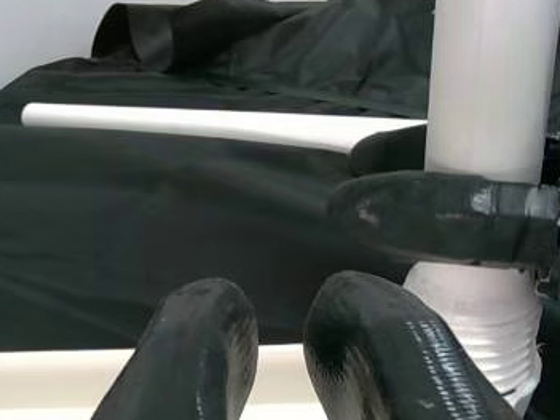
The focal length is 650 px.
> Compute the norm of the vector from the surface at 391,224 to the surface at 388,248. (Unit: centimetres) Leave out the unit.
0.9
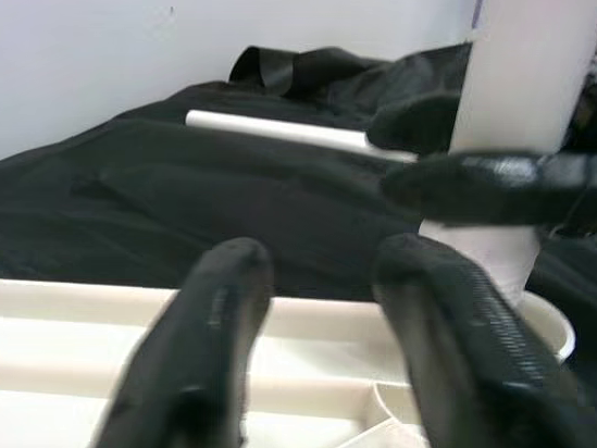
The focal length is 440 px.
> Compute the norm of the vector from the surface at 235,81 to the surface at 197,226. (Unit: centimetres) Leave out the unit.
52.2
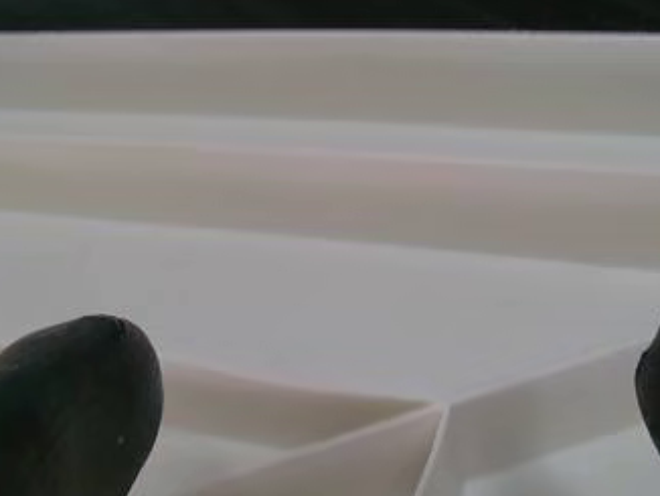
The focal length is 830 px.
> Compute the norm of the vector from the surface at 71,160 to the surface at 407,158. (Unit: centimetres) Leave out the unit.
9.7
